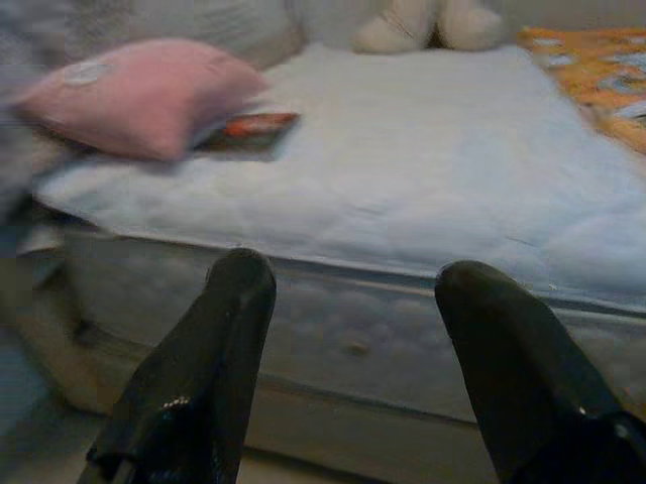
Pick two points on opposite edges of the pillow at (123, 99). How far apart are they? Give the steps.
Physical size ≈ 38.4 cm
Edges: (19, 99), (250, 99)
Size in the image = 250 − 19 = 231 px
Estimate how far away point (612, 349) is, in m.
0.442
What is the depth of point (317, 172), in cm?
58.5
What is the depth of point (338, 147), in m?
0.649
